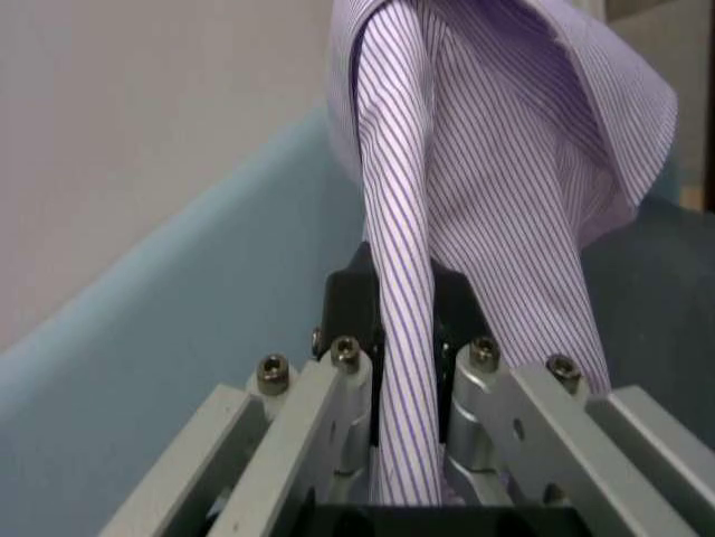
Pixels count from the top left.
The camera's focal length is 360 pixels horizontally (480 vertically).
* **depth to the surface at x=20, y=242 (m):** 0.463
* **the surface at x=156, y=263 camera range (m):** 0.571
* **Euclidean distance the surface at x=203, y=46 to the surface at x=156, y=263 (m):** 0.323
